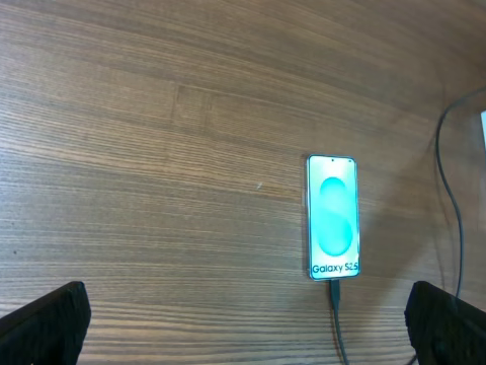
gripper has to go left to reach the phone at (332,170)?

no

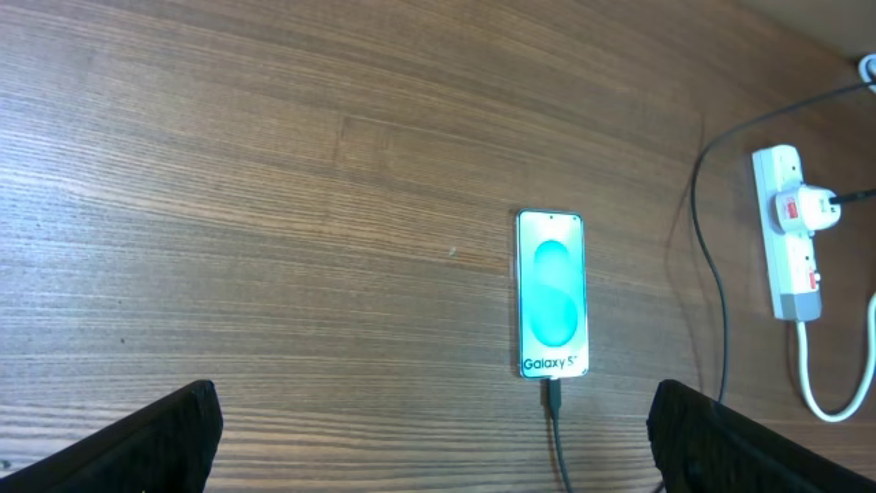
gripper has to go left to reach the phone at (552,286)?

no

